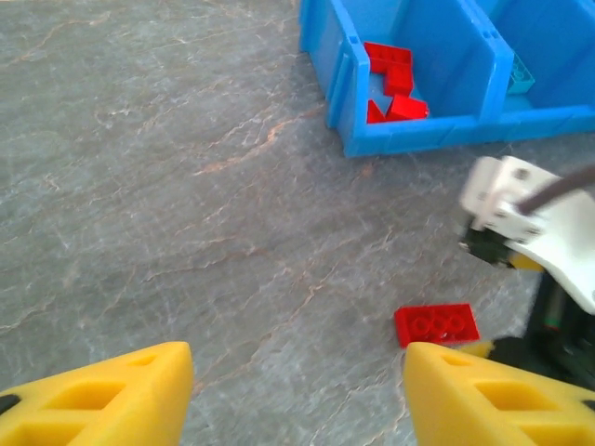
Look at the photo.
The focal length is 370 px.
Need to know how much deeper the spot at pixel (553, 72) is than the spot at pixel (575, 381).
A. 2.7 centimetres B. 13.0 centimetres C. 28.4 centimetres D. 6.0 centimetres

C

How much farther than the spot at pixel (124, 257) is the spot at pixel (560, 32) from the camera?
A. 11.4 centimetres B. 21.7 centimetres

A

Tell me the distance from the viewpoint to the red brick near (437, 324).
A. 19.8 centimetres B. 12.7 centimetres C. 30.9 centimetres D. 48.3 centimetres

C

